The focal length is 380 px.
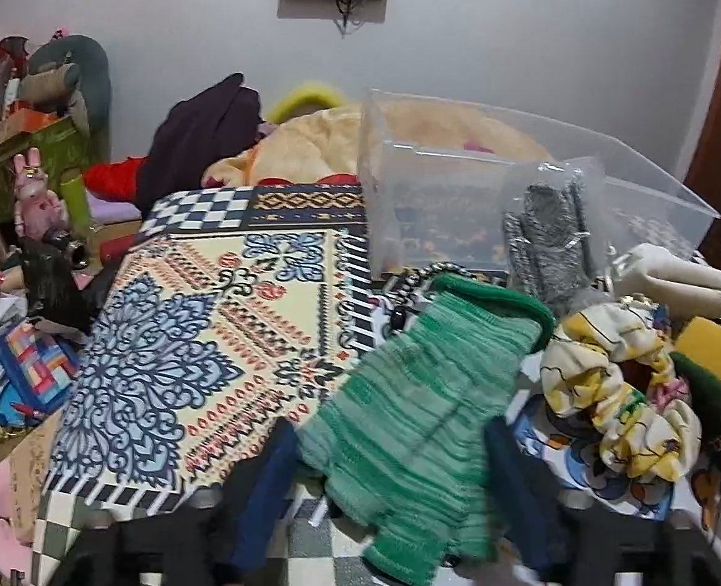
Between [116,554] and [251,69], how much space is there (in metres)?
1.627

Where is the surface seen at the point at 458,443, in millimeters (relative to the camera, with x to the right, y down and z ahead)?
(30, 47, 110)

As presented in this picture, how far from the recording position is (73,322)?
18.85 inches

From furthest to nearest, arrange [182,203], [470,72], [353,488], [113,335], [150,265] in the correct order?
[470,72]
[182,203]
[150,265]
[113,335]
[353,488]

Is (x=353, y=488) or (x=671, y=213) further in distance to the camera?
(x=671, y=213)

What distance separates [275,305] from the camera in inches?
7.51

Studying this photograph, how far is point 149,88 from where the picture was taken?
1.261 metres

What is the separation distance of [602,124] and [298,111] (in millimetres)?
1475

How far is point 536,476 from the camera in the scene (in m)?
0.077

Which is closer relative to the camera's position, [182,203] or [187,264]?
[187,264]

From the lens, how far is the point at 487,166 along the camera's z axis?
6.63 inches

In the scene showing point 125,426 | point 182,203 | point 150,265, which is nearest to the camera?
point 125,426

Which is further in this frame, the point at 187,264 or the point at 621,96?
the point at 621,96

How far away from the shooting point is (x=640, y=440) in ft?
0.339

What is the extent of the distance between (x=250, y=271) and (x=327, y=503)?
0.138 meters

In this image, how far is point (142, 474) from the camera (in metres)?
0.115

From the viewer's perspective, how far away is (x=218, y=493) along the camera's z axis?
0.077 meters

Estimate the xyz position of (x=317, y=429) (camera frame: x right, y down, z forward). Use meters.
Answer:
(-0.015, 0.044, 0.118)

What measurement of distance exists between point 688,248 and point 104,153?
6.313 feet

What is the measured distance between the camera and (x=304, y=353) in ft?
0.549

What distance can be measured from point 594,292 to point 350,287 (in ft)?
0.436

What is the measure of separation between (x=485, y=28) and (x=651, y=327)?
1.641m

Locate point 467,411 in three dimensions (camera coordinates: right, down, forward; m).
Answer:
(0.035, 0.038, 0.117)
